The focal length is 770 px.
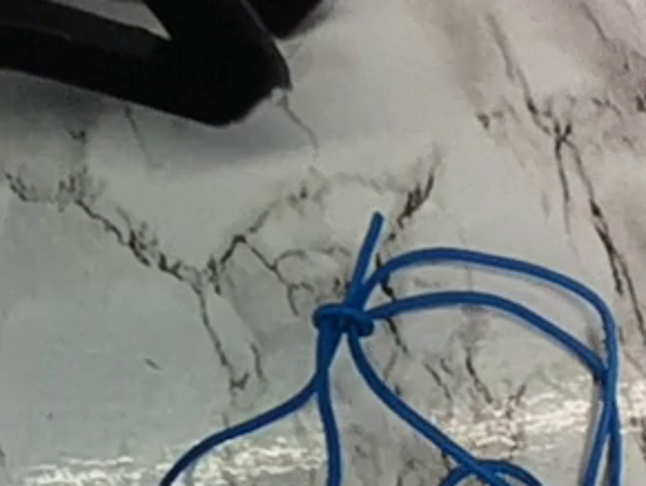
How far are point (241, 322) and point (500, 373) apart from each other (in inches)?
1.81

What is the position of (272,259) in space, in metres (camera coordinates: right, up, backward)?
(-0.009, -0.003, -0.136)

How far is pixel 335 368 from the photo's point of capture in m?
0.131

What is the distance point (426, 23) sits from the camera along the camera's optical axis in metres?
0.144

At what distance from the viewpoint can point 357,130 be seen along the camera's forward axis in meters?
0.140

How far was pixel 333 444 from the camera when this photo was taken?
5.04 inches

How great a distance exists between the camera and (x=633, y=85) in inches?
5.46

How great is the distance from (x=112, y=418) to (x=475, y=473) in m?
0.065

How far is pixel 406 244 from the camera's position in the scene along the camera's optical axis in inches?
5.31

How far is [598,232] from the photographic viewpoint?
0.133 meters

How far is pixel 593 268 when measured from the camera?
13.2 centimetres

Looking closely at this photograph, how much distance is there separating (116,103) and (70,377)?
54mm

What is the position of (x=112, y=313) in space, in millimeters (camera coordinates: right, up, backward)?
(-38, -13, -136)

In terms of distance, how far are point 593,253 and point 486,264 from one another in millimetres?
20

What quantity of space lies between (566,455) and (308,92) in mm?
80

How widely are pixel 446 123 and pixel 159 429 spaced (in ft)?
0.247

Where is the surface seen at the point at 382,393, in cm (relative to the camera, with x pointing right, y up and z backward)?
(1.0, -2.5, -12.9)

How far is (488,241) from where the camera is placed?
0.134m
